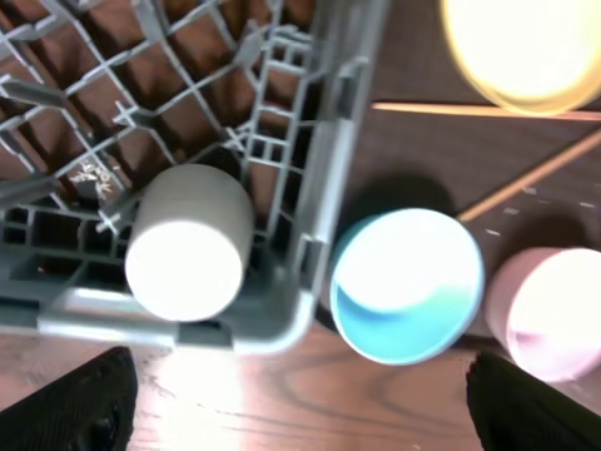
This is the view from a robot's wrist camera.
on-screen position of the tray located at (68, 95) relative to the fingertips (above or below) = above
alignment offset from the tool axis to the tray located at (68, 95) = left: 15.0 centimetres; up: 3.4 centimetres
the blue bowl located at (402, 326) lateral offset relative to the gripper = right: 8.2 centimetres
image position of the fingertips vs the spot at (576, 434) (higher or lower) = higher
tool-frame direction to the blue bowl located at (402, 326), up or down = down
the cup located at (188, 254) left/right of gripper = left
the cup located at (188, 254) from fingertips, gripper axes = left: 5.5 centimetres; down: 2.7 centimetres; forward: 10.0 centimetres
